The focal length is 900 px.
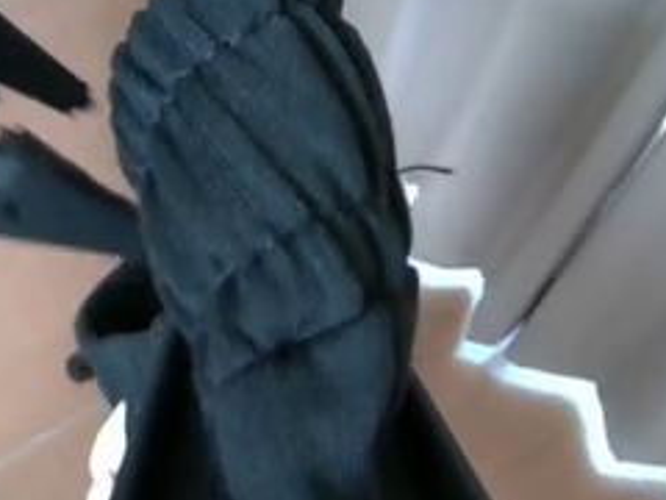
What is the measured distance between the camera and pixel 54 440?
4.274 feet

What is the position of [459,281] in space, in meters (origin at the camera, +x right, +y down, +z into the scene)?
(0.210, 0.060, 1.589)

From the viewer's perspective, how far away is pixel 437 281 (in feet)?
5.097

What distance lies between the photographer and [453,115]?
4.654 ft

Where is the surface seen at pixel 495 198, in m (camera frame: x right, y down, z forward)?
(0.241, -0.074, 1.438)

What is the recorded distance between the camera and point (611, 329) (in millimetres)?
1368

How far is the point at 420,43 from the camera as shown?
1.395 m

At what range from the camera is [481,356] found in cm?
151.8

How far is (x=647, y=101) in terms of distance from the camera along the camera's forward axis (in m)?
1.077

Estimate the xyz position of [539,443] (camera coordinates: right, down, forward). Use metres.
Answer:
(0.321, 0.309, 1.453)

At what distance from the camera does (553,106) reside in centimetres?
124.2

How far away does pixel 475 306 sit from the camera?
5.060 ft

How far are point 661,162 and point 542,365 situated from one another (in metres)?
0.484
